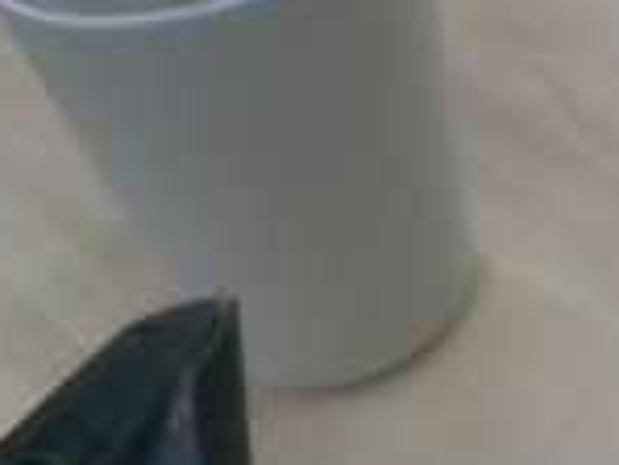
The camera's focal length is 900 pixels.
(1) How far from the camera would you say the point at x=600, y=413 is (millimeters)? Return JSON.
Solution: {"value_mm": 176}
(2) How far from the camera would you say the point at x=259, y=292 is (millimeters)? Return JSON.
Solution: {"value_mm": 185}
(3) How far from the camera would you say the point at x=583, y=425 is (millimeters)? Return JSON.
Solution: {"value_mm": 175}
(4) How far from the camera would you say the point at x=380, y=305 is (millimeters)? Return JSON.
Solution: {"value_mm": 188}
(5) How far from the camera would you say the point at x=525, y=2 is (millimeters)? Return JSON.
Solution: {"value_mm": 287}
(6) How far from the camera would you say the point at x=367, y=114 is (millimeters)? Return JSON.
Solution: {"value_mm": 161}
